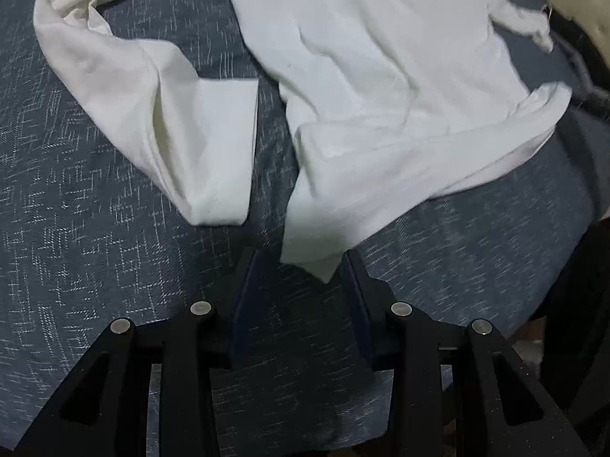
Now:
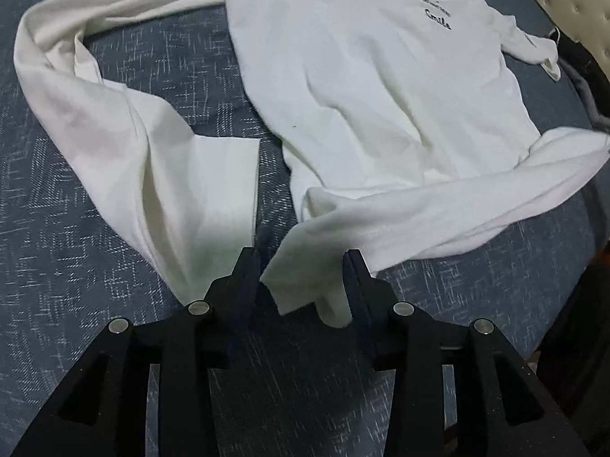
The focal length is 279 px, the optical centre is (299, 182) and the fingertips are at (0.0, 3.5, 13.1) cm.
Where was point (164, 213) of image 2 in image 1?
[170, 138]
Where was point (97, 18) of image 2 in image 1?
out of view
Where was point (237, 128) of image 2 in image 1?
[237, 71]
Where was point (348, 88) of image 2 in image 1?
[339, 40]
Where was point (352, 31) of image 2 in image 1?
out of view
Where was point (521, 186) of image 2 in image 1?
[510, 135]
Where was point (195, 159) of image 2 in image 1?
[200, 97]
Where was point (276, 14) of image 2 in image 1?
out of view
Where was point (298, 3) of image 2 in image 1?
out of view
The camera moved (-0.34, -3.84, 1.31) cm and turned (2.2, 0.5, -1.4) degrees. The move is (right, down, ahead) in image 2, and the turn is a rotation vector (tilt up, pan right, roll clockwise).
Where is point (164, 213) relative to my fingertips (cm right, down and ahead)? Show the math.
In image 1: (170, 138)
Lens distortion: too large to triangulate
Depth ≈ 13.7 cm
Right of the camera ≈ -7.3 cm
Down from the camera ≈ 1.7 cm
From the fingertips = (right, down, depth) − fingertips = (-7.3, 1.7, 13.7) − (0.0, 3.5, 13.1) = (-7.3, -1.8, 0.6) cm
Is that point where the fingertips would close? no
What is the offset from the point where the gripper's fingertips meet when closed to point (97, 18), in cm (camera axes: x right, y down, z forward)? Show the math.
In image 1: out of view, so can't triangulate
Depth ≈ 14.7 cm
Right of the camera ≈ -16.0 cm
Down from the camera ≈ -13.0 cm
From the fingertips = (right, down, depth) − fingertips = (-16.0, -13.0, 14.7) − (0.0, 3.5, 13.1) = (-16.0, -16.5, 1.6) cm
Is that point where the fingertips would close? no
